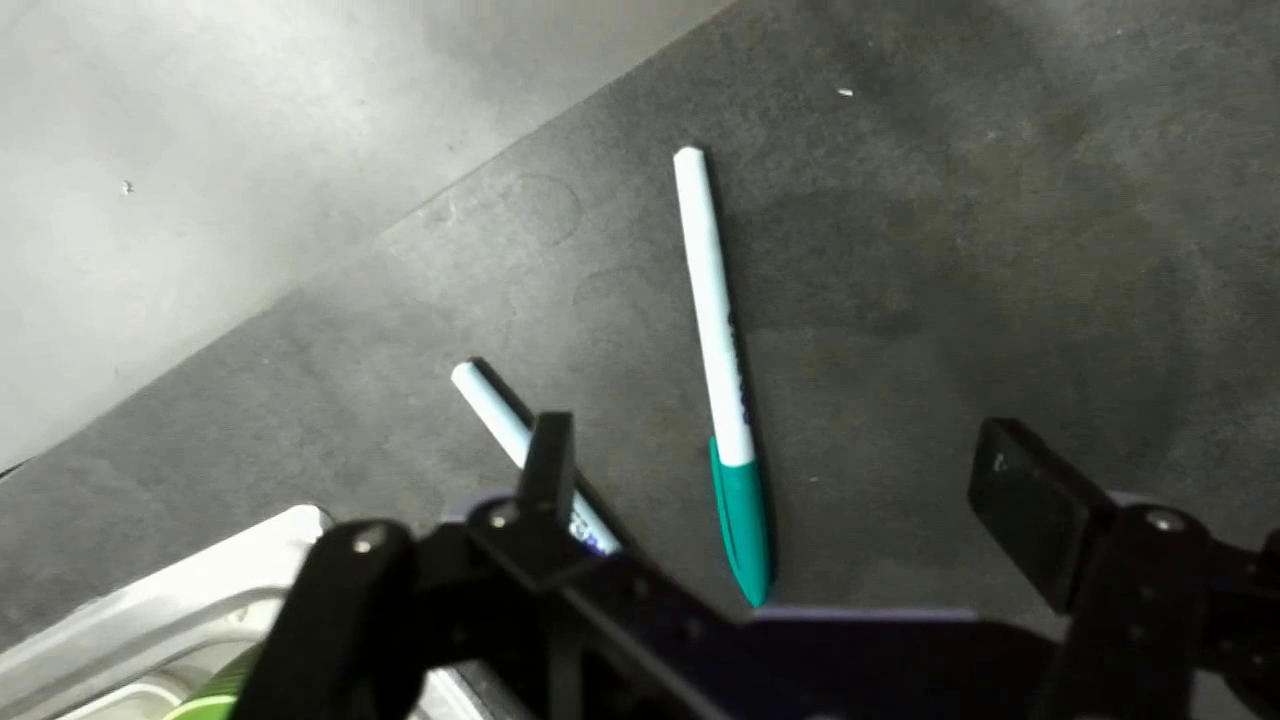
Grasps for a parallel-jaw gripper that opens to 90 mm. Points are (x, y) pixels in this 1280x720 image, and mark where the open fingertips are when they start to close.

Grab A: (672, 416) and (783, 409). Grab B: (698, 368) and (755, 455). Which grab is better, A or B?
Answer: A

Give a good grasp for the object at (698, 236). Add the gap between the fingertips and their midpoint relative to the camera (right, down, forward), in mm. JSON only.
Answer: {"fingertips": [[675, 397], [781, 384]], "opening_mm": 33, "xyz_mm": [26, 9, 225]}

